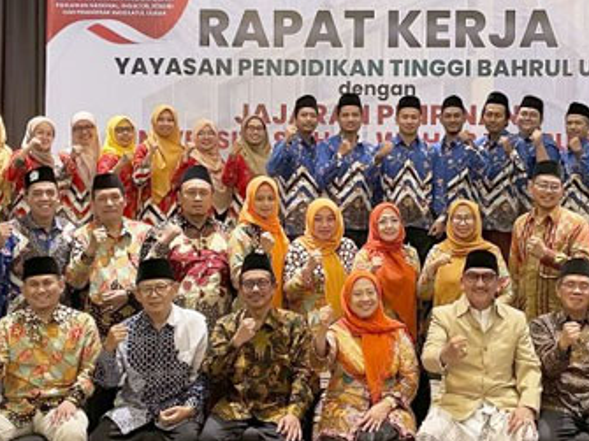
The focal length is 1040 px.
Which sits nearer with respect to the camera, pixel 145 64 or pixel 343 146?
pixel 343 146

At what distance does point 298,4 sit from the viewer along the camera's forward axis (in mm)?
6718

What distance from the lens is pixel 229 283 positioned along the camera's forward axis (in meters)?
4.60

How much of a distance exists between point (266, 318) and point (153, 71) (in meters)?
3.01

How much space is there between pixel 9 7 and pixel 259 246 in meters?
3.94

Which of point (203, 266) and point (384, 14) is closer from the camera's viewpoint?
point (203, 266)

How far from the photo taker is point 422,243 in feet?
18.0

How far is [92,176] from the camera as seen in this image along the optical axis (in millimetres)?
5693

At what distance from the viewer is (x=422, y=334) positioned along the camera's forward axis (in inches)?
190

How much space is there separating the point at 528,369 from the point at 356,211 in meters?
1.70

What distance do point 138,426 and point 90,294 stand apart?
0.74 metres

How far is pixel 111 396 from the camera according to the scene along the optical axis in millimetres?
4335

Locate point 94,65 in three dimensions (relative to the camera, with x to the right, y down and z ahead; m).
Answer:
(-1.28, -0.99, 6.70)

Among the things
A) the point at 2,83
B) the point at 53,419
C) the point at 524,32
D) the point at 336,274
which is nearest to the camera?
the point at 53,419

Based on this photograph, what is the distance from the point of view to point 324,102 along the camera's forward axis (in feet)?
22.1

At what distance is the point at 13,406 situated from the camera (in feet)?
13.1

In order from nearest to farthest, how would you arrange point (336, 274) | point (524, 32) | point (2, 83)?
point (336, 274) < point (524, 32) < point (2, 83)

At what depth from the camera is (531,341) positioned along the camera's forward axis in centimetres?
412

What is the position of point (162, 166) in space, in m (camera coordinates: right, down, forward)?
(-0.71, -0.30, 5.70)

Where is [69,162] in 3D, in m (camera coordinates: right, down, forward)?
(-1.18, -0.31, 5.56)

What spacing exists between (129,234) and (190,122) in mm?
2250

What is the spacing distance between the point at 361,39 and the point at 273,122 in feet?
2.57

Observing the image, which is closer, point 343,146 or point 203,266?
point 203,266
